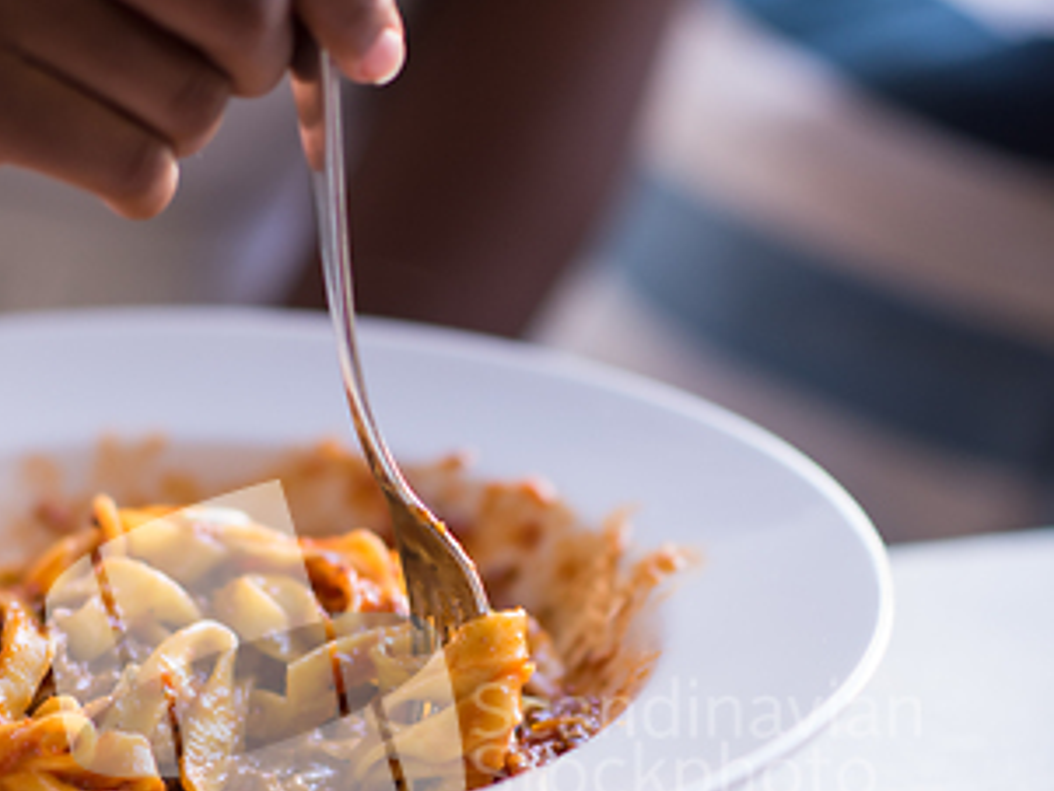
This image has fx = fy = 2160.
Q1. what is distance of the metal fork at pixel [407, 512] to the camera
In mm, please.
A1. 500

